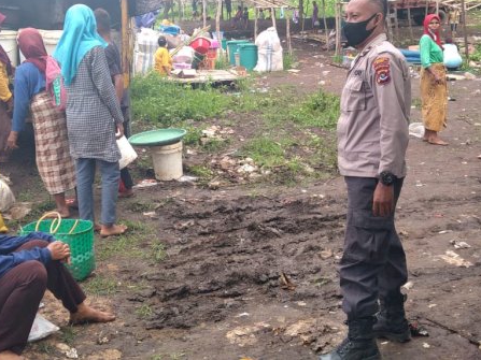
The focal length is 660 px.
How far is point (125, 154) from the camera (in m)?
5.973
